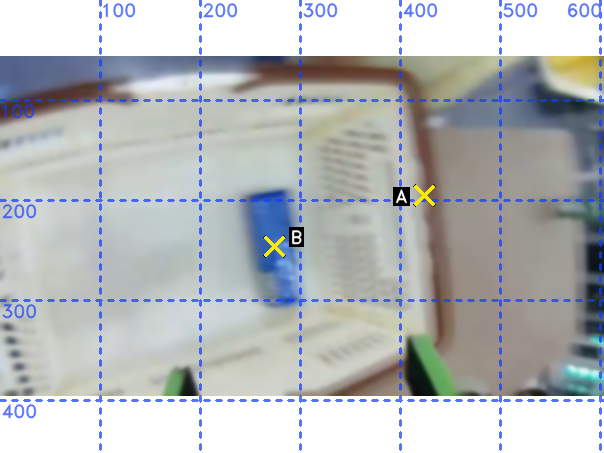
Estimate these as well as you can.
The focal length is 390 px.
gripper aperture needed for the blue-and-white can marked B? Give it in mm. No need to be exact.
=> 57mm
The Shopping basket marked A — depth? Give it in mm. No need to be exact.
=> 315mm
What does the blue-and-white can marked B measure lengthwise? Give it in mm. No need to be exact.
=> 140mm
